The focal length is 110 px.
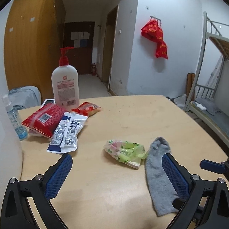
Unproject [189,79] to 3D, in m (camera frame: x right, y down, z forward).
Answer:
(1.578, -0.774, 1.817)

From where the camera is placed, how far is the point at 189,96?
3.968ft

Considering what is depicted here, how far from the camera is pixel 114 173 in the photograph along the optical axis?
0.585 feet

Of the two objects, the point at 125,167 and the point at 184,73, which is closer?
the point at 125,167

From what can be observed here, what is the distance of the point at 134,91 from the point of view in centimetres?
166.7

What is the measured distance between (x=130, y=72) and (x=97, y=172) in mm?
1497

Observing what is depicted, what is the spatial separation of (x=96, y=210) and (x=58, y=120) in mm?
219

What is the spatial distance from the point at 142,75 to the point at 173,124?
1.387 m

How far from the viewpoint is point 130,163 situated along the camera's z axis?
0.605 feet

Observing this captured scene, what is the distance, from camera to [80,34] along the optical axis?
2.821 metres

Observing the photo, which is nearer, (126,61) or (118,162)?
(118,162)

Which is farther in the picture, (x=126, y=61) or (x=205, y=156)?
(x=126, y=61)

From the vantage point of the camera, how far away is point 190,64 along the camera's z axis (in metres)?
1.658

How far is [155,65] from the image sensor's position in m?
1.494

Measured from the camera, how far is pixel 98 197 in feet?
0.445

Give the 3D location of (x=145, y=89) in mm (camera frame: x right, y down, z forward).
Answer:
(512, -414, 1702)

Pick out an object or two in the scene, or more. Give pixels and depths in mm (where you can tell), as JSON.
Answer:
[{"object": "crumpled green tissue pack", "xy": [125, 152], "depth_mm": 192}, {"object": "small spray bottle", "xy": [14, 120]}, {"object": "bunk bed", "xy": [223, 119]}]

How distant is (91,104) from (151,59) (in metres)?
1.500
